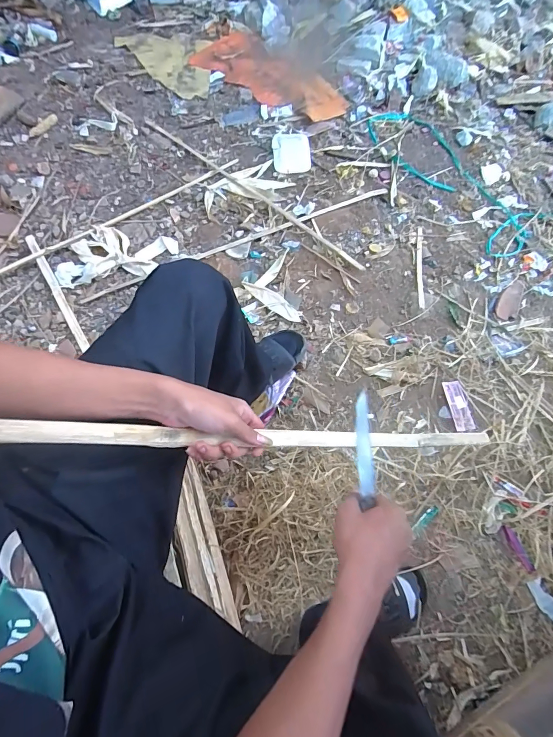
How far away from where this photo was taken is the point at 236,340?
50.7 centimetres

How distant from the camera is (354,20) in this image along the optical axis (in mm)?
1404

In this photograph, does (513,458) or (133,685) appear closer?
(133,685)

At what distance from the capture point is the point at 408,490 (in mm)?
799

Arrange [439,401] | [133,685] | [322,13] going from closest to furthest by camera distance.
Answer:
1. [133,685]
2. [439,401]
3. [322,13]

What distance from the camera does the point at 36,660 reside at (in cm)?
27.9

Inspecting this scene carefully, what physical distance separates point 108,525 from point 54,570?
6.0cm

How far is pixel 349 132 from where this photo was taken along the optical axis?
1.273 meters

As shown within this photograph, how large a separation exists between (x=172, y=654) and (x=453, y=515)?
649 millimetres

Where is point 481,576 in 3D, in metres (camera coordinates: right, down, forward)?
(0.425, 0.431, 0.747)

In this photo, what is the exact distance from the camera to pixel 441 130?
1.269 m

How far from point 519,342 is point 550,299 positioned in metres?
0.199

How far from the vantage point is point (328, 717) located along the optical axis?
0.271 metres

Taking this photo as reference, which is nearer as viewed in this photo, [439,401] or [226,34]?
[439,401]

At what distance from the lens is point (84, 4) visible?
1534mm

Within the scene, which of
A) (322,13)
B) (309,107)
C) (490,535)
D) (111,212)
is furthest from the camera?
(322,13)

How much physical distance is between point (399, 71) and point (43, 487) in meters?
1.743

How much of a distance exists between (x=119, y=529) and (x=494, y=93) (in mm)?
1813

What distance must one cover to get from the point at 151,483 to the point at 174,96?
1488 millimetres

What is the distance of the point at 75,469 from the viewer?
0.383 m

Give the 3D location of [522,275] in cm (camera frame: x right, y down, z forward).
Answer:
(71.0, -26.8, 104.4)

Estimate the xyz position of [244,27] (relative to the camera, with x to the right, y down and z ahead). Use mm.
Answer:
(-132, -1389, 1471)
